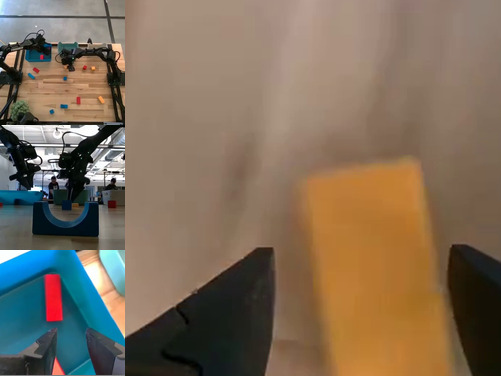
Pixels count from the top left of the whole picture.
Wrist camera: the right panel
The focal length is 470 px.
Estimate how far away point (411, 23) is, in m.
0.129
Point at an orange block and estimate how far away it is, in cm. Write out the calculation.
Position in the image: (378, 286)
Endpoints: (318, 298), (436, 278)
Apparent size = sqrt((436 - 318)**2 + (298 - 278)**2) = 120 px
Physical size ~ 3.0 cm
Depth = focal length * physical size / apparent size = 470 * 3.0 / 120 = 11.8 cm
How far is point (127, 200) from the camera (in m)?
0.133
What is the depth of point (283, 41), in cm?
13.0
